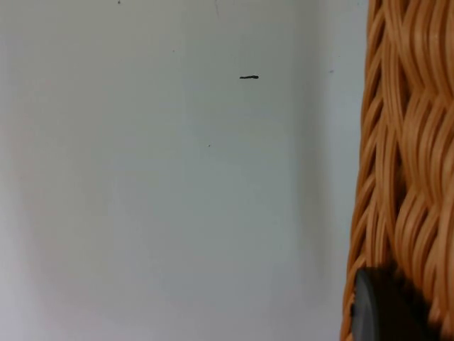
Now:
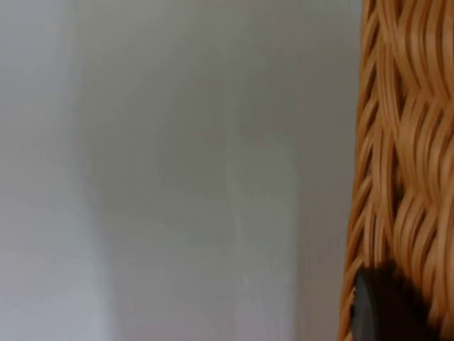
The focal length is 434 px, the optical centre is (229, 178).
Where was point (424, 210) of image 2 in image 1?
moved
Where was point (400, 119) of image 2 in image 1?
moved
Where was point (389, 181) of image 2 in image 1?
moved
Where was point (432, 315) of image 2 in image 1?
on the gripper
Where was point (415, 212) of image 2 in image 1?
moved
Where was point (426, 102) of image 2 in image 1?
moved
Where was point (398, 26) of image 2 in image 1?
moved
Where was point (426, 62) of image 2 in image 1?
moved
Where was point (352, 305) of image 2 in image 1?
on the gripper
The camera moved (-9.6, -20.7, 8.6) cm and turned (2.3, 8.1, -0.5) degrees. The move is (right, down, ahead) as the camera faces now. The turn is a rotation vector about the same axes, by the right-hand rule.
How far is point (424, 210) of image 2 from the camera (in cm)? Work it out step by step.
In image 1: it moved, so can't triangulate
Depth by eye ≈ 10.3 cm
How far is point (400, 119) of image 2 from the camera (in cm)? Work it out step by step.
In image 1: it moved, so can't triangulate
Depth by eye ≈ 10.9 cm
